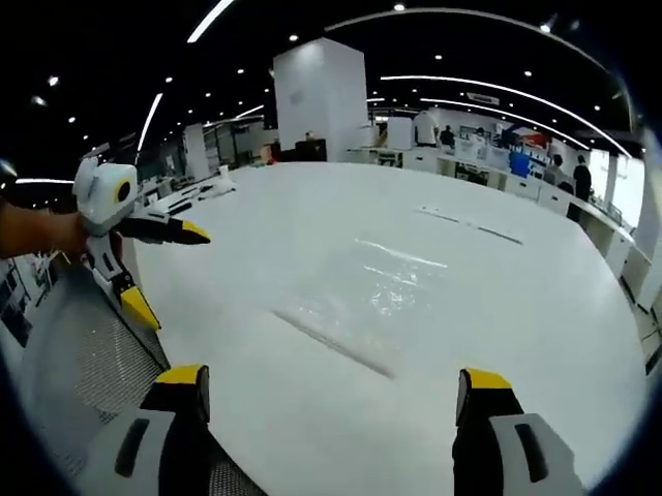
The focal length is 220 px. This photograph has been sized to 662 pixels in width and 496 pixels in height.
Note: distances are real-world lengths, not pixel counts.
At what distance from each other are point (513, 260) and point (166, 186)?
5.112 m

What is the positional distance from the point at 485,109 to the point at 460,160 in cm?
455.7

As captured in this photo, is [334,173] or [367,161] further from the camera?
[367,161]

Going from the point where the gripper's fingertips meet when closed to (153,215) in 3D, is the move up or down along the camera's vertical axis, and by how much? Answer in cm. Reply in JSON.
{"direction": "up", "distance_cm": 11.8}

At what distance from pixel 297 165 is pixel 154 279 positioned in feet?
3.720

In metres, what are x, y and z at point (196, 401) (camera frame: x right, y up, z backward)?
(-0.055, -0.056, -0.063)

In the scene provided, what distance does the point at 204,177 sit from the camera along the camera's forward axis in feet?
15.766

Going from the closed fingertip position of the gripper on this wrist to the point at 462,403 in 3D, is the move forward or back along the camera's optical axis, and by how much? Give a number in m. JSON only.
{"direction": "back", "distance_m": 0.058}

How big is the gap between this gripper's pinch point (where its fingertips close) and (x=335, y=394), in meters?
0.074

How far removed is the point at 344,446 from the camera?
0.418ft

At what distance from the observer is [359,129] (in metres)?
2.268

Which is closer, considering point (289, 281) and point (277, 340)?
point (277, 340)

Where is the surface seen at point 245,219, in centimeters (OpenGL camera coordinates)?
(-22.5, 11.7, -53.2)

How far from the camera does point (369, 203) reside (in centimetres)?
57.2

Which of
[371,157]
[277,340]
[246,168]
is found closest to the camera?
[277,340]

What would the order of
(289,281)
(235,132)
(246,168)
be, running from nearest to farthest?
(289,281) < (246,168) < (235,132)

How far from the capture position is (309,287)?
0.295m

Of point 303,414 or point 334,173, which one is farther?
point 334,173

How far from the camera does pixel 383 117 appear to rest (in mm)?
4633

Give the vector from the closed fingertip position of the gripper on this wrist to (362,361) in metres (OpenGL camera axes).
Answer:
(0.019, -0.039, -0.070)

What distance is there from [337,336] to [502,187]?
252.7 cm

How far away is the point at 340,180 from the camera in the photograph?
82.8 centimetres

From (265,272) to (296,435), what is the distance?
245mm

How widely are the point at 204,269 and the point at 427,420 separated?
396mm

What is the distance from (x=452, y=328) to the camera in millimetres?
217

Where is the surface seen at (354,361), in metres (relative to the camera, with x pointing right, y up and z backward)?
(0.022, -0.095, -0.198)

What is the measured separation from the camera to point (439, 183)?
0.786 meters
